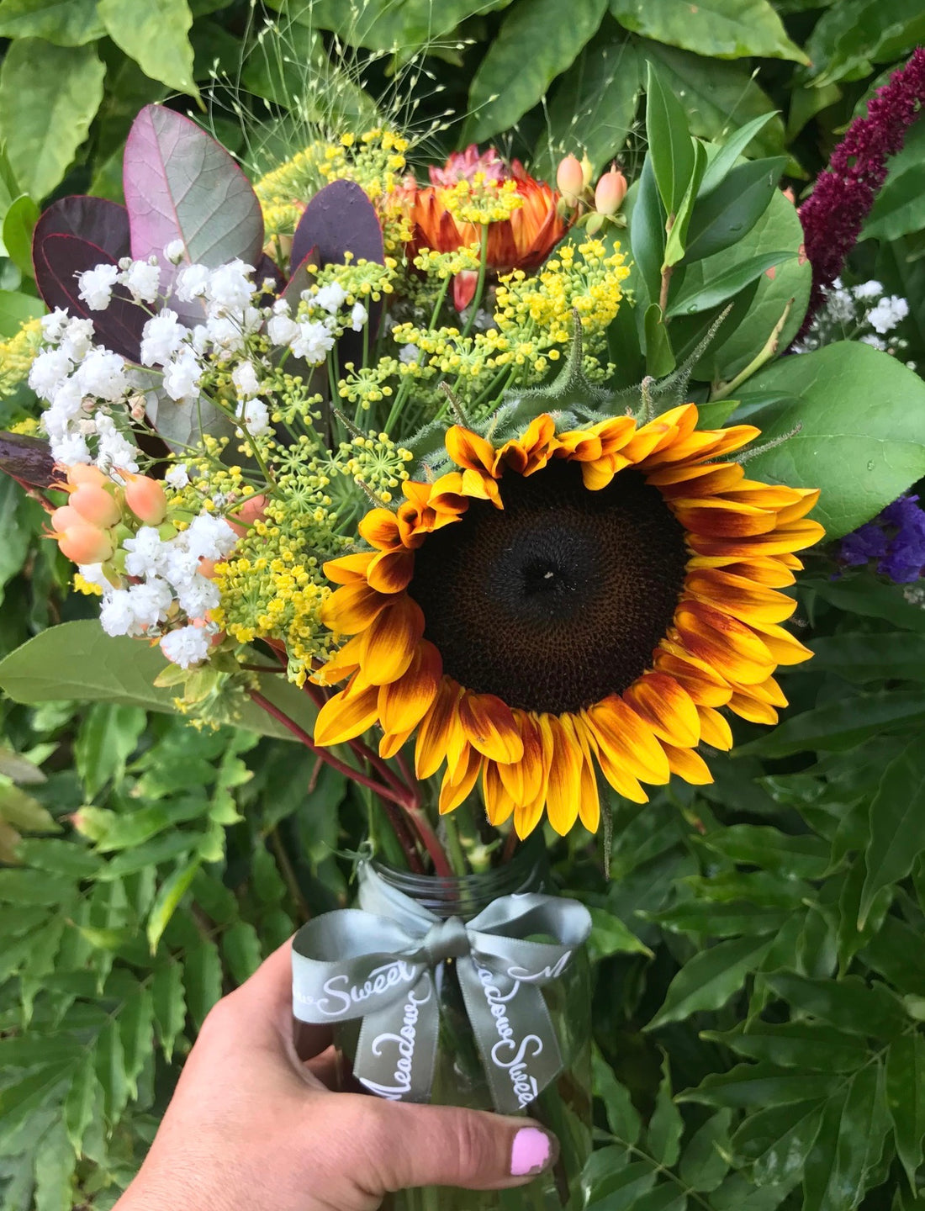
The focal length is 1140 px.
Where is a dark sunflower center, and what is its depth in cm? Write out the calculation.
Position in the image: (553, 589)
Opposite edges: (430, 640), (682, 533)
Apparent span = √((682 - 430)² + (640 - 533)²) = 274 px
Actual span ≈ 8.3 cm
Distance = focal length × actual span / apparent span = 1140 × 8.3 / 274 = 34.5 cm
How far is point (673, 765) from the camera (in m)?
0.348
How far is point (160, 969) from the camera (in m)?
0.558
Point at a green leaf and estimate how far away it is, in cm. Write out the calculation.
Position in the image: (795, 1045)
Opposite edges: (701, 1034), (867, 1054)
Apparent span = √((867 - 701)² + (1054 - 1034)²) = 167 px
Actual span ≈ 6.8 cm
Distance = focal length × actual span / apparent span = 1140 × 6.8 / 167 = 46.4 cm
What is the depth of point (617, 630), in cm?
35.8
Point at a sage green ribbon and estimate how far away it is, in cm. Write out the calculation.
Position in the image: (406, 993)
Opposite edges: (292, 971), (541, 996)
Apparent span = √((541 - 292)² + (996 - 971)²) = 250 px
Actual span ≈ 9.2 cm
Distance = focal length × actual span / apparent span = 1140 × 9.2 / 250 = 42.0 cm
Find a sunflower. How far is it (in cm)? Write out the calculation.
Position in the image: (569, 611)
Opposite edges: (319, 713), (816, 525)
Apparent span = √((816 - 319)² + (713 - 525)²) = 531 px
Actual span ≈ 15.8 cm
Distance = focal length × actual span / apparent span = 1140 × 15.8 / 531 = 33.9 cm
